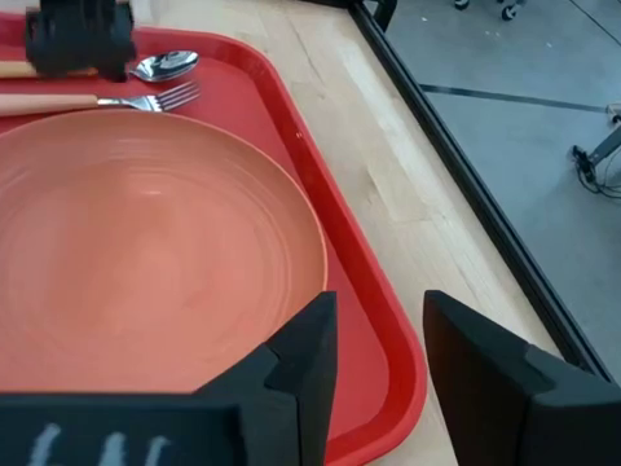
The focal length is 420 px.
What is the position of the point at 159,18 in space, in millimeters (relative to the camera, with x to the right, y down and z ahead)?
(-170, -242, 482)

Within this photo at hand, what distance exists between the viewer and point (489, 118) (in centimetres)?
241.0

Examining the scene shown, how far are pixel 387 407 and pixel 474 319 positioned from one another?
0.23 m

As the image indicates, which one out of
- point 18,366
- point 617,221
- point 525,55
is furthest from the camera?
point 525,55

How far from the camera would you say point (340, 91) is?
19.99 inches

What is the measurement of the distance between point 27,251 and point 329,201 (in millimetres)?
222

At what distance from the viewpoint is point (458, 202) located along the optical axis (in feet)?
1.48

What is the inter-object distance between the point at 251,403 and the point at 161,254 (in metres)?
0.28

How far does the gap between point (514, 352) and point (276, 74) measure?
435 millimetres

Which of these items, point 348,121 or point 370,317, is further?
point 348,121

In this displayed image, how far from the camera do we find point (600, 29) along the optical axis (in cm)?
407.7

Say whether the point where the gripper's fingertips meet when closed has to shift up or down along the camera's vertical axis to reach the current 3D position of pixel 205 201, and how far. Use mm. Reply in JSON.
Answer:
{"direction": "up", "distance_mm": 44}

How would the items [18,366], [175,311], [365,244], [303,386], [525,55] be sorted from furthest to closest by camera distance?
[525,55]
[365,244]
[175,311]
[18,366]
[303,386]

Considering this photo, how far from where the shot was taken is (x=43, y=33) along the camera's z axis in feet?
0.75

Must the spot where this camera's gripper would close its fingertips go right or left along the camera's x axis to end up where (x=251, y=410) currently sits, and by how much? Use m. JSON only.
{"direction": "left", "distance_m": 0.023}

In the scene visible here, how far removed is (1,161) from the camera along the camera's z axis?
0.28 meters

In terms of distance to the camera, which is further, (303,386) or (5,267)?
(5,267)

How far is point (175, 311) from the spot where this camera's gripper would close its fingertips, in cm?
20.7

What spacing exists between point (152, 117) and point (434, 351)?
307 millimetres

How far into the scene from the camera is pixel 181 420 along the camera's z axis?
0.116ft

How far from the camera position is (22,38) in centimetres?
38.5

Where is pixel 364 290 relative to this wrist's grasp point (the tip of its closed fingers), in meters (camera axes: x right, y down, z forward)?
(0.026, 0.028, 0.228)

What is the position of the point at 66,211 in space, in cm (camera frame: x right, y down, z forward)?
(-16.6, -1.5, 29.4)

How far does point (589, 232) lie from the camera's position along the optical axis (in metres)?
2.06

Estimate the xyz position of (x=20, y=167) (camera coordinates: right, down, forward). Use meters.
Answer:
(-0.189, -0.043, 0.283)

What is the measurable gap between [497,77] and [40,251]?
10.044 ft

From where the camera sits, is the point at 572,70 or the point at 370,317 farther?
the point at 572,70
